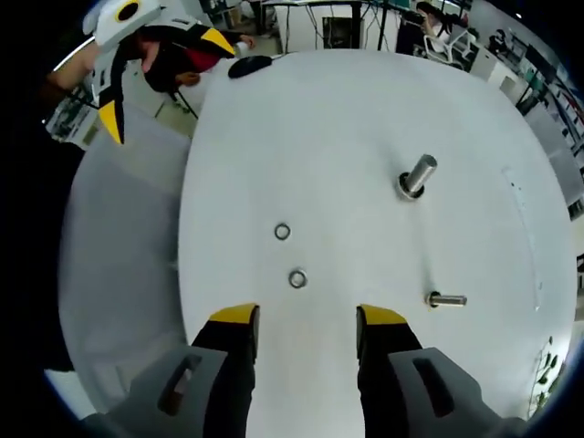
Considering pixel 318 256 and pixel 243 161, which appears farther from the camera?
pixel 243 161

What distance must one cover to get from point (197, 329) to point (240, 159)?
22.5cm

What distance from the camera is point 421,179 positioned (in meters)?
0.165

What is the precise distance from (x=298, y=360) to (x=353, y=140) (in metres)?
0.271

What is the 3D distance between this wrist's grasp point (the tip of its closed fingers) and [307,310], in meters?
0.056

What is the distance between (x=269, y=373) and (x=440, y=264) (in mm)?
221

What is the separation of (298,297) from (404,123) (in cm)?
29.1

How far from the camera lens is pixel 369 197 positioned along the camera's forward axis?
0.209 m

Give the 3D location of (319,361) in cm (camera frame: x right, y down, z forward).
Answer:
(2.1, 13.8, 15.6)

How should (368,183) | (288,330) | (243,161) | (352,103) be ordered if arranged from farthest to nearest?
(352,103) → (243,161) → (368,183) → (288,330)

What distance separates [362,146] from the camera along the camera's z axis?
234 millimetres

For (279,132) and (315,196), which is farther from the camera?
(279,132)

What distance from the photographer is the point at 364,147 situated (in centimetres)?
23.3

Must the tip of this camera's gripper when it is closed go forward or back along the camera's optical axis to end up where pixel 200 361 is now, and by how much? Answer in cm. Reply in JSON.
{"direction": "back", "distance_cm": 7.4}

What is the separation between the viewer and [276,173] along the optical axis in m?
0.231

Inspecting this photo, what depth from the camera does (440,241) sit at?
0.182 metres

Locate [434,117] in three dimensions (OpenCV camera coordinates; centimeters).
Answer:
(24.6, -19.2, 24.8)

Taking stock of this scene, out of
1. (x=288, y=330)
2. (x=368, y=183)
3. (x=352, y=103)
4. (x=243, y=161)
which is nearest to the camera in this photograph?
(x=288, y=330)

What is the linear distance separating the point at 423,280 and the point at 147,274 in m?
0.332

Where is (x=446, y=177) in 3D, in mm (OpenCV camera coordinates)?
(205, -63, 207)

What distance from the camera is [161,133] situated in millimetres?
227

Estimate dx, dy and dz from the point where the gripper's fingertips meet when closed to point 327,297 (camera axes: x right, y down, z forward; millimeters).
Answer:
(23, 11, 53)

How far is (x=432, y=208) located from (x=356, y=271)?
0.412 ft

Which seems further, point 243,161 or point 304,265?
point 243,161

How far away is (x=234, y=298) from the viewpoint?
0.186 m

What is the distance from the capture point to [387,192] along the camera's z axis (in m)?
0.209

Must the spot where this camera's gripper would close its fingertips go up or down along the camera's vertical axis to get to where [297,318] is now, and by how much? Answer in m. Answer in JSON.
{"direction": "down", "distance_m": 0.032}
